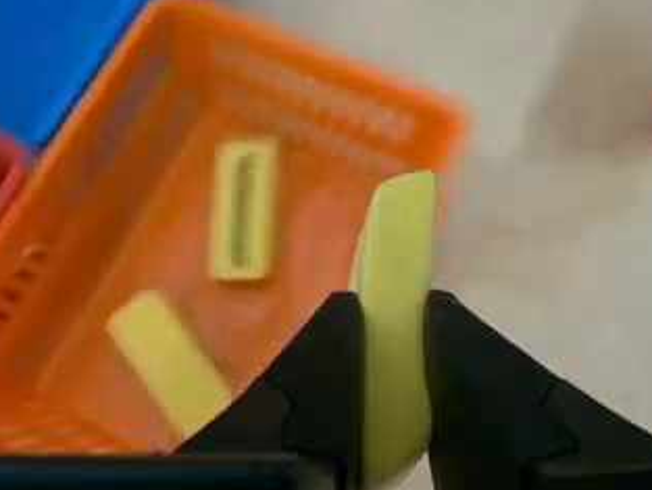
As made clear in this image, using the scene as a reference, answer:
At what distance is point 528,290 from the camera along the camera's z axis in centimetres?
24.5

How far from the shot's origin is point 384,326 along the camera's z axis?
0.10m

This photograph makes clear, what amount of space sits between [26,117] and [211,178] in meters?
0.08

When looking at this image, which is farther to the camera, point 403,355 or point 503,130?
point 503,130

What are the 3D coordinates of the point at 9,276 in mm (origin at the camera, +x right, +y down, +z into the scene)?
(-97, 9, 207)

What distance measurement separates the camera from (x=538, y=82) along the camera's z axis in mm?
269

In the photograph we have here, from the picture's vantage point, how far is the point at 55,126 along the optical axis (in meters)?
0.21

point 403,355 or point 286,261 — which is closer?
point 403,355

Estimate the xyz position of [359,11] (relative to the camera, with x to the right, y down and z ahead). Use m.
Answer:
(0.014, -0.100, 0.283)

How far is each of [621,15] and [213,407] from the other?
0.737ft

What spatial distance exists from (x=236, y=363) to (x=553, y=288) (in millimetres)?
116

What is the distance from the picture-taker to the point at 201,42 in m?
0.23

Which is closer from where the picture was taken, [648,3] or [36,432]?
[36,432]

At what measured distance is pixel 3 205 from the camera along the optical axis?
19.9 centimetres

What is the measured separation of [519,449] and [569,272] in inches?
7.70

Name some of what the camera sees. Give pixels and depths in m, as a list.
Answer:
- orange bin (23, 324): 0.225 m

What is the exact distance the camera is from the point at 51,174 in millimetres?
206

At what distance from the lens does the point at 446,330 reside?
3.60 inches
